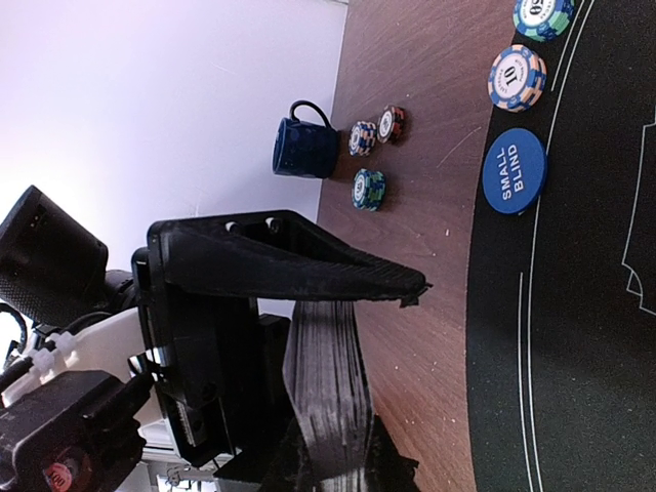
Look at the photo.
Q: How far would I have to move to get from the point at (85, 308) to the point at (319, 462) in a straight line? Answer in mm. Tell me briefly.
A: roughly 149 mm
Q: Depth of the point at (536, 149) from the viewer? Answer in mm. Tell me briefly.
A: It's roughly 154 mm from the lens.
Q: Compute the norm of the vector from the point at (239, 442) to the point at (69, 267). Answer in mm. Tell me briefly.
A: Roughly 117 mm in a straight line.
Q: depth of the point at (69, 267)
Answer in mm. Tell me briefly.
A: It's about 137 mm away.
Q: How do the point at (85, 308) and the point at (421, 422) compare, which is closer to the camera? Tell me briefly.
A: That's the point at (85, 308).
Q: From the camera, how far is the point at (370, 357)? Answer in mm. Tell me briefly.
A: Depth: 335 mm.
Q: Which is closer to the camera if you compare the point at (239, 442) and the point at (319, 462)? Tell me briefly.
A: The point at (319, 462), by the look of it.
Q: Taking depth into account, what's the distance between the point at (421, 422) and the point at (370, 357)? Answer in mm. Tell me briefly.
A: Straight line: 106 mm.
